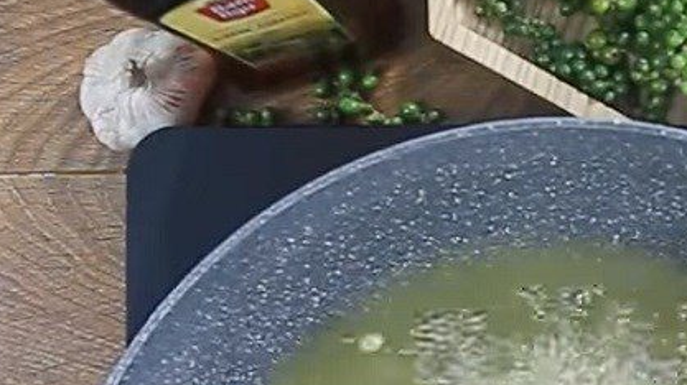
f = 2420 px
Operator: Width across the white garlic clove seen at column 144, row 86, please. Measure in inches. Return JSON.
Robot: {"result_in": 1.8}
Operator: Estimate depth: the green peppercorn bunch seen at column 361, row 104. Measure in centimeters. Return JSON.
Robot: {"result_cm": 80.4}
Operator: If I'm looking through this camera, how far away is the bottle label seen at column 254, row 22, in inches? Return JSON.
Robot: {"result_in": 29.5}
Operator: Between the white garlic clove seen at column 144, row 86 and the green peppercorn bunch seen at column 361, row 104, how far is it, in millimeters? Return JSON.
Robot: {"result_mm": 72}
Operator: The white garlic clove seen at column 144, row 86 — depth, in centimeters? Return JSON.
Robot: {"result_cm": 80.2}
